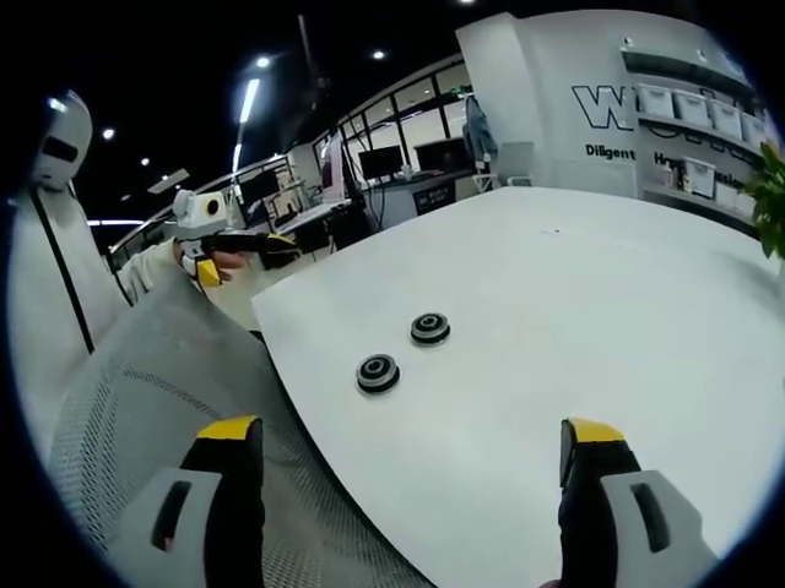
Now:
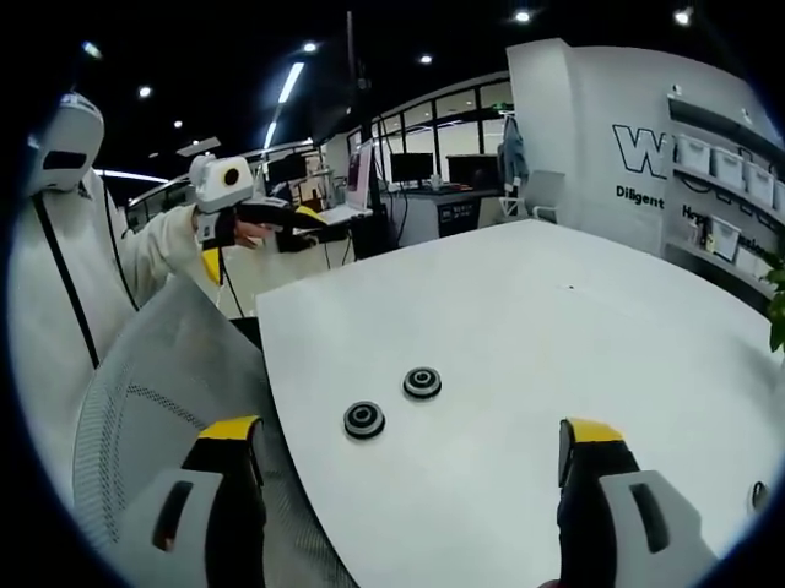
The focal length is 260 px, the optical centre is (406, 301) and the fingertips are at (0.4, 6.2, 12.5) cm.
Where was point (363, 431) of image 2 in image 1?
[377, 383]
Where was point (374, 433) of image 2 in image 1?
[389, 383]
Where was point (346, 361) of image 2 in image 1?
[349, 327]
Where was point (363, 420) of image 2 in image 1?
[376, 371]
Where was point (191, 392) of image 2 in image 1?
[192, 377]
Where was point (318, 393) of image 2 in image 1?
[325, 361]
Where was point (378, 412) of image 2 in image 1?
[390, 362]
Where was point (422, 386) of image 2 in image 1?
[430, 329]
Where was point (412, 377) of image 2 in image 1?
[419, 323]
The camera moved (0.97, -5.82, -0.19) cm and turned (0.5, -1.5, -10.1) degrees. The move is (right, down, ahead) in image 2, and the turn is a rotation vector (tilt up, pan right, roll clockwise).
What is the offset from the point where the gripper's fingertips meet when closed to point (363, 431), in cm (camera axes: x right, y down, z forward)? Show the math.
In image 1: (377, 383)
Lens distortion: too large to triangulate
Depth ≈ 23.4 cm
Right of the camera ≈ -4.3 cm
Down from the camera ≈ 13.0 cm
Offset = (right, down, depth) - fingertips = (-4.3, 13.0, 23.4) - (0.4, 6.2, 12.5) = (-4.7, 6.8, 10.9) cm
Would the fingertips close on that exact spot? no
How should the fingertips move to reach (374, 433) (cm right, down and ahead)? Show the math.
In image 1: (389, 383)
Lens distortion: too large to triangulate
Depth ≈ 23.8 cm
Right of the camera ≈ -3.2 cm
Down from the camera ≈ 13.3 cm
Offset = (right, down, depth) - fingertips = (-3.2, 13.3, 23.8) - (0.4, 6.2, 12.5) = (-3.6, 7.1, 11.3) cm
Would the fingertips close on that exact spot? no
